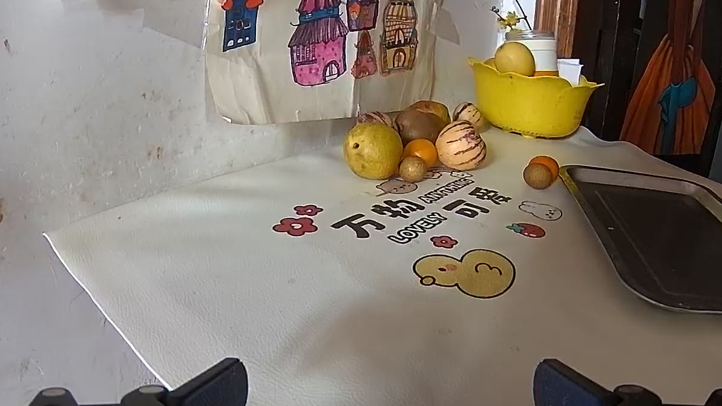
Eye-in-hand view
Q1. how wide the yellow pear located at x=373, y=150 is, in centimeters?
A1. 5.4

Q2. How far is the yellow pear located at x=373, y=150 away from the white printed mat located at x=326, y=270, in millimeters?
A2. 159

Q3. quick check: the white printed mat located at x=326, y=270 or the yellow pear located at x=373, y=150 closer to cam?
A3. white printed mat

